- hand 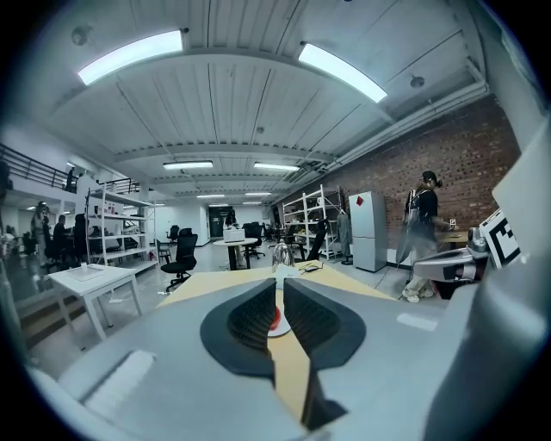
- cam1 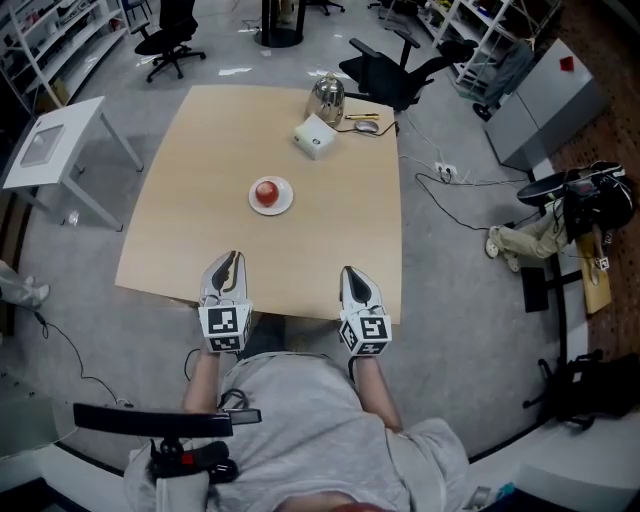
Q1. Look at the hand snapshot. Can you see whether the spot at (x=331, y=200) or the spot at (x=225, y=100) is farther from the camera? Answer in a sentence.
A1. Of the spot at (x=331, y=200) and the spot at (x=225, y=100), the one with the larger depth is the spot at (x=331, y=200).

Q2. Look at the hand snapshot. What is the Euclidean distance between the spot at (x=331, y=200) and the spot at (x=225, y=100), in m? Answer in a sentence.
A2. The segment joining the spot at (x=331, y=200) and the spot at (x=225, y=100) has a length of 3.56 m.

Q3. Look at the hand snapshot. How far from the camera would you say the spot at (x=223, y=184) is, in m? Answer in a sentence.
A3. The spot at (x=223, y=184) is at a depth of 4.76 m.

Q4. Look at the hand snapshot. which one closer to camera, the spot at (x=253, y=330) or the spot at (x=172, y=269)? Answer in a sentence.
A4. Between the spot at (x=253, y=330) and the spot at (x=172, y=269), the lens is nearest to the spot at (x=253, y=330).

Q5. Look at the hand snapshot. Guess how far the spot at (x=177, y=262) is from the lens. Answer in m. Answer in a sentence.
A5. The distance between the lens and the spot at (x=177, y=262) is 2.08 m.

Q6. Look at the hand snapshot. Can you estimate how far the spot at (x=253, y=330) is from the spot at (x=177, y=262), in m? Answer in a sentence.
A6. distance from the spot at (x=177, y=262) to the spot at (x=253, y=330) is roughly 2.90 m

